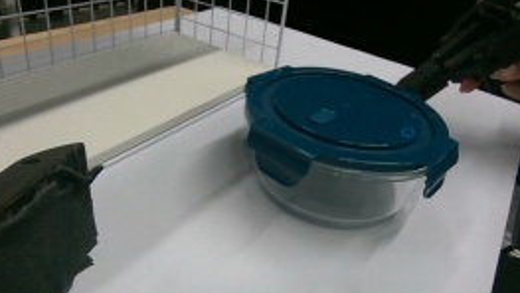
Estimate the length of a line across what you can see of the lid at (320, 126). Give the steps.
True span ~ 15.0 cm
Edge pixels: (249, 122), (450, 136)
Apparent span = sqrt((450 - 249)**2 + (136 - 122)**2) = 201 px
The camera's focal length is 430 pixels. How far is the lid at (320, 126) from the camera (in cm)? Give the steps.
Depth = focal length * true span / apparent span = 430 * 15.0 / 201 = 32.1 cm
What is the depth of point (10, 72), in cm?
41.1
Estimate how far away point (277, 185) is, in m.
0.311
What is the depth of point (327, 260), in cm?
27.4
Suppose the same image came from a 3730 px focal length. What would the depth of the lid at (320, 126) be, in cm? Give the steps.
Depth = focal length * true span / apparent span = 3730 * 15.0 / 201 = 278.4 cm
